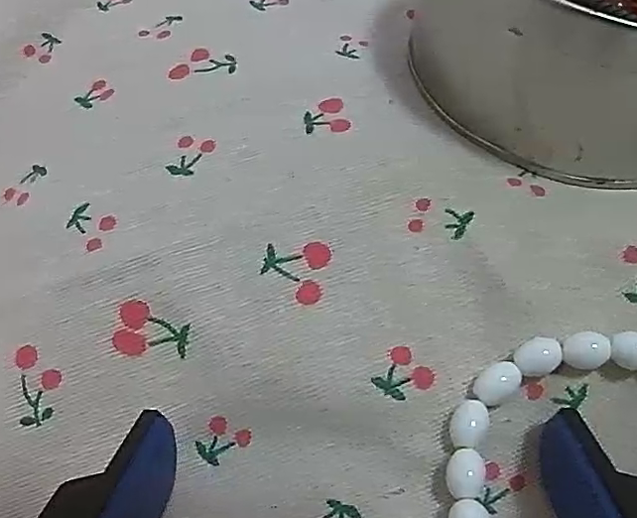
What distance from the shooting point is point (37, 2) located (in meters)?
0.188

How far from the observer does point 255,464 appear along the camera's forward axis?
0.113 m

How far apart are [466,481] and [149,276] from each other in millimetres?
80

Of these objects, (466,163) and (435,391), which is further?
(466,163)

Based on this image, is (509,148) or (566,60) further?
(509,148)

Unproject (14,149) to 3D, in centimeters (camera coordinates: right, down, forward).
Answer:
(-8.6, -3.1, 15.6)

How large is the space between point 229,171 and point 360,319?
0.162ft

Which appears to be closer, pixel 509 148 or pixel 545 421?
pixel 545 421

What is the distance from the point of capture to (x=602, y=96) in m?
0.122

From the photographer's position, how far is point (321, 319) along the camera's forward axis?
0.413 feet

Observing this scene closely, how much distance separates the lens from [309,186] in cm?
14.2

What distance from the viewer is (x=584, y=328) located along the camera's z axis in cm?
11.8

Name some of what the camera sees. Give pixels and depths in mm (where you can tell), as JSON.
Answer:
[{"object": "round metal tin", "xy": [557, 111], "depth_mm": 130}, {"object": "white bead bracelet", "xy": [607, 356]}, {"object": "cherry-print sheet", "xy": [60, 210], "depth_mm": 145}]

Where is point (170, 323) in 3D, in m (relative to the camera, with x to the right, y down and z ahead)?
(-0.032, 0.014, 0.128)

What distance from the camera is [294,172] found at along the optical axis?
14.4cm

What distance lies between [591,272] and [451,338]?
35 mm

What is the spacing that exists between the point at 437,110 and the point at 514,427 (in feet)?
0.274

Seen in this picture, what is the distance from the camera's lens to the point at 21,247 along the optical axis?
0.141m
